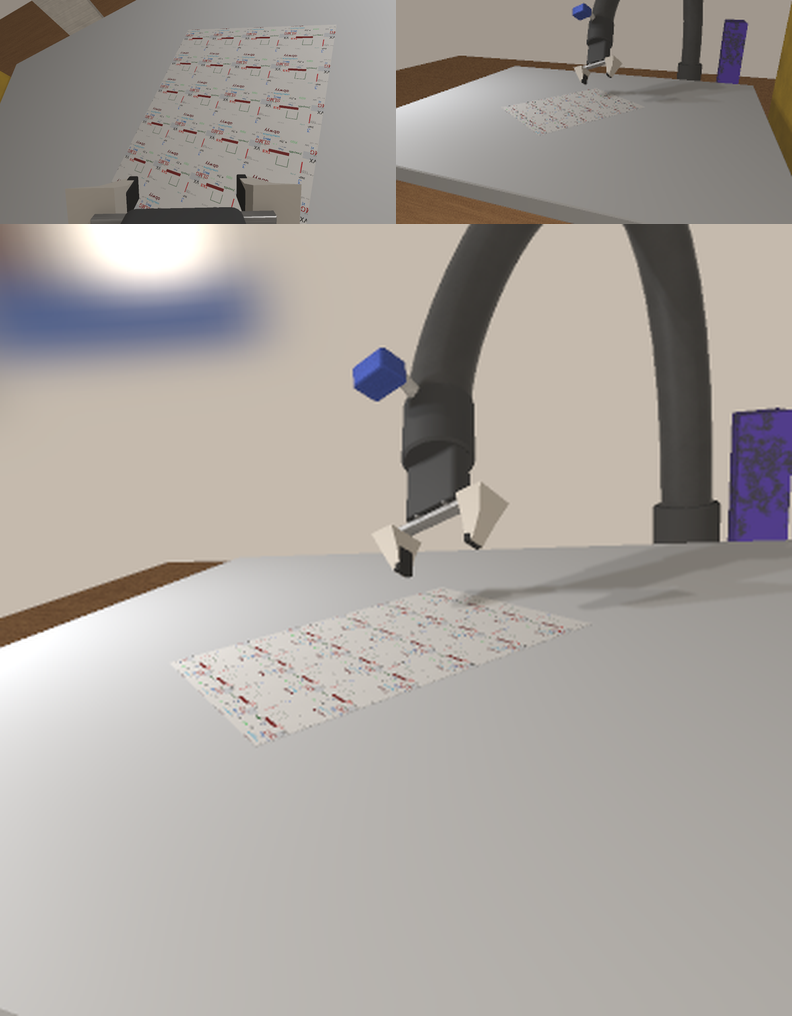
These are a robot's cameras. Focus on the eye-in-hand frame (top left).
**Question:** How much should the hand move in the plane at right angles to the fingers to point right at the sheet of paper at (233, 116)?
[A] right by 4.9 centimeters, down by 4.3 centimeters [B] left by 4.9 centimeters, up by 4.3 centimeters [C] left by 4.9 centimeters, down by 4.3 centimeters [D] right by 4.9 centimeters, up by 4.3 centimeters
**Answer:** D

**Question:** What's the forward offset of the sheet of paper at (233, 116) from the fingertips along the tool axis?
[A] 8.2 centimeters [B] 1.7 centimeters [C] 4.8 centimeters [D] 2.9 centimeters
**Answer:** A

